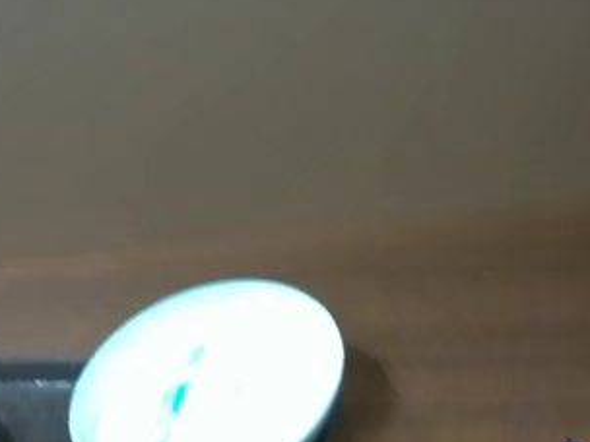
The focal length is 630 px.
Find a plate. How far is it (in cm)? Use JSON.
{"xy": [208, 380], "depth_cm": 42.7}
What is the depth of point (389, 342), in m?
0.447
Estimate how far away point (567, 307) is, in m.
0.436
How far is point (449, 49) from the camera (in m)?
0.531
